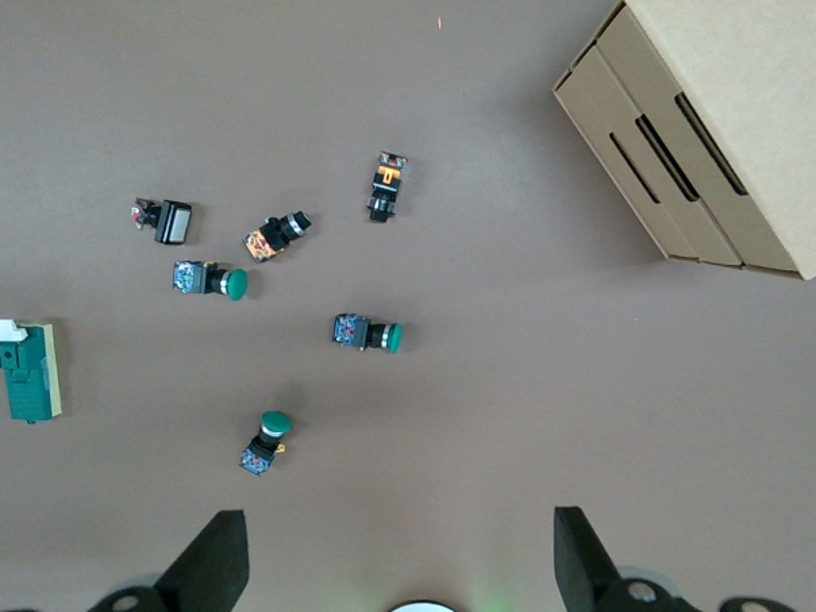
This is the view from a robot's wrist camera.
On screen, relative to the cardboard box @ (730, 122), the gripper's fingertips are lower.
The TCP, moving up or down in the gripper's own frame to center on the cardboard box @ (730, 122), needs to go 17.8cm up.
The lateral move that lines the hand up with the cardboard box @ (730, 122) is 21.7cm right.
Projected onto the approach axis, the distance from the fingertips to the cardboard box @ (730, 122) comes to 21.6cm.
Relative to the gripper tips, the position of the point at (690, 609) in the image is lower.
